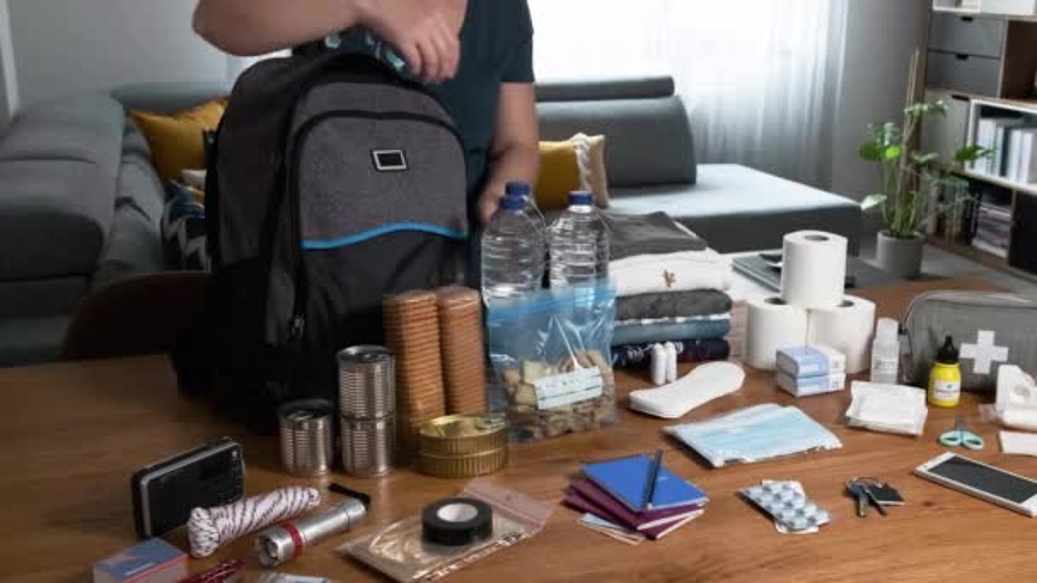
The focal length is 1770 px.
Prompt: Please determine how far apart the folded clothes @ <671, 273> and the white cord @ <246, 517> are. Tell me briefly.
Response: About 2.2 ft apart.

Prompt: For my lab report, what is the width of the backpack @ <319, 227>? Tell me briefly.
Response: About 1.0 ft.

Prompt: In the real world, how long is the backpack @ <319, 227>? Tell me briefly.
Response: Best guess, 1.4 ft.

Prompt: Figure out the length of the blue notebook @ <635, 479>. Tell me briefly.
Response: Maybe 0.4 ft.

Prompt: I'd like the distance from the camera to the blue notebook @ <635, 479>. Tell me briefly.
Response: Roughly 6.1 ft from the viewpoint.

